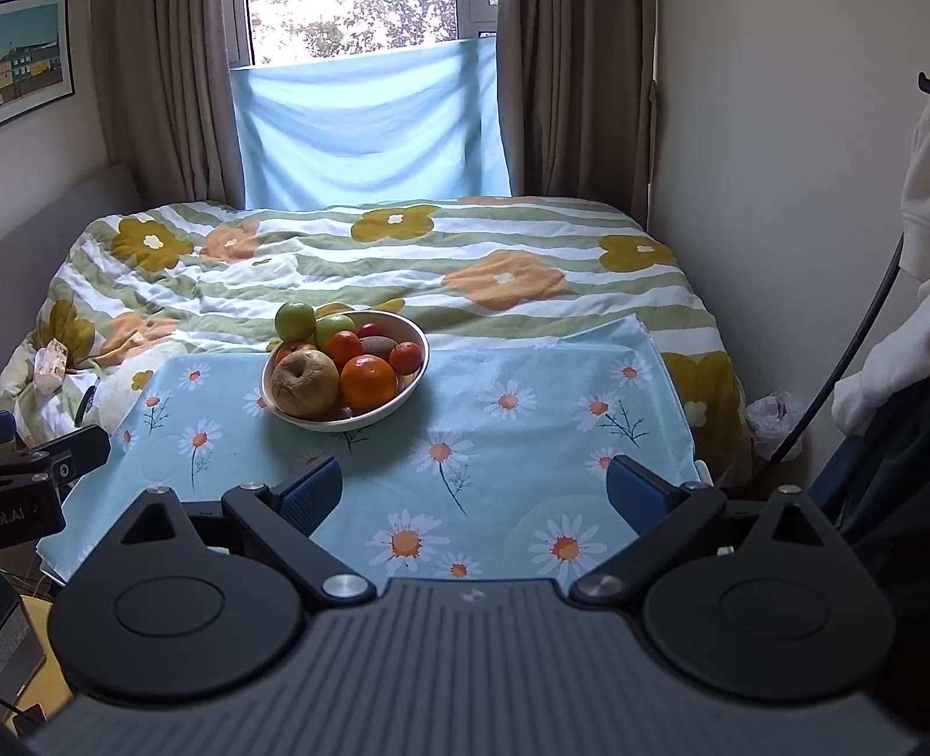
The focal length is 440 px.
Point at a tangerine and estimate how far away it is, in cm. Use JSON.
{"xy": [366, 381], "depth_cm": 43.5}
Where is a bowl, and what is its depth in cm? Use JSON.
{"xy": [395, 326], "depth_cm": 54.3}
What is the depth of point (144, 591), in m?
0.044
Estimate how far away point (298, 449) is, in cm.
43.0
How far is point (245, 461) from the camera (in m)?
0.417
